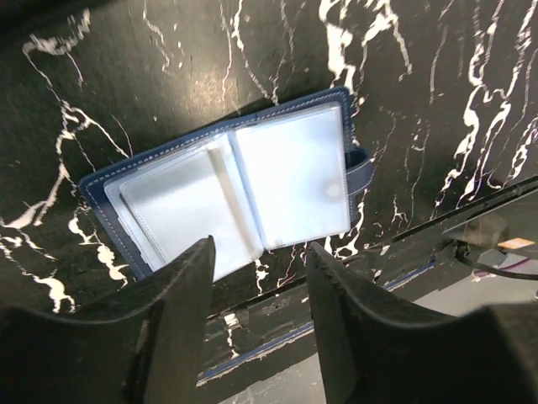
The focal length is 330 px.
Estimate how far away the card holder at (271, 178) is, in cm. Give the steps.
Real size ~ 16.2 cm
Opposite edges: (113, 240), (359, 148)
Size in the image = sqrt((359 - 113)**2 + (240 - 148)**2) = 263 px
Distance = focal length * real size / size in the image = 330 * 16.2 / 263 = 20.3 cm
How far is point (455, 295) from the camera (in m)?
0.467
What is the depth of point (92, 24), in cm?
13.9
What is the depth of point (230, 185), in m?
0.196
